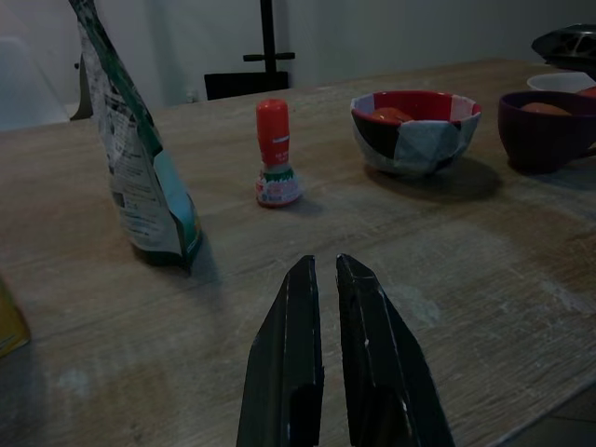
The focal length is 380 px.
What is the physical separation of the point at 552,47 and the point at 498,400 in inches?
10.30

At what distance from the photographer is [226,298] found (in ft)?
0.819

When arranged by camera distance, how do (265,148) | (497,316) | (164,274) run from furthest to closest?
(265,148), (164,274), (497,316)

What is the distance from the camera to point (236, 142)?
1.660 feet

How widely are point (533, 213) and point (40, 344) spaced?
0.383 meters

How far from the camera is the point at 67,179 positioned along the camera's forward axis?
42.7 cm

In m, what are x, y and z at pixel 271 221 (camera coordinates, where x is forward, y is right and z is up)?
(0.331, -0.028, -0.003)

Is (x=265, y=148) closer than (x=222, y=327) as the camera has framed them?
No

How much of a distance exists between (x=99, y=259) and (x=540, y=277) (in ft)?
1.070

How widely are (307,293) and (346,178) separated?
320 millimetres

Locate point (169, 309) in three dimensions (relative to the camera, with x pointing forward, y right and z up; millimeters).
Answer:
(243, -86, -60)

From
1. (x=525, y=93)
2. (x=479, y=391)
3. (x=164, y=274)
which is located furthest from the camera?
(x=525, y=93)

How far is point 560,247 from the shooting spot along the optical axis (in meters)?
0.286

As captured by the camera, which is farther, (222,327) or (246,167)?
(246,167)

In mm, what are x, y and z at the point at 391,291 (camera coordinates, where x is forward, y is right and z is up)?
(250, 59, -49)

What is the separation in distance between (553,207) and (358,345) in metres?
0.340

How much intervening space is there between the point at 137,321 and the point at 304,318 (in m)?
0.192

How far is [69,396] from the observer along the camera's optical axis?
19.3 centimetres

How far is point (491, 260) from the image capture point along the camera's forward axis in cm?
27.5

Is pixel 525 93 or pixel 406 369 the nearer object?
pixel 406 369

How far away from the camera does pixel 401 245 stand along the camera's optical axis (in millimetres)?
294

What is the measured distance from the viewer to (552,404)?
180 mm

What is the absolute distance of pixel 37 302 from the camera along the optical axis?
0.833ft
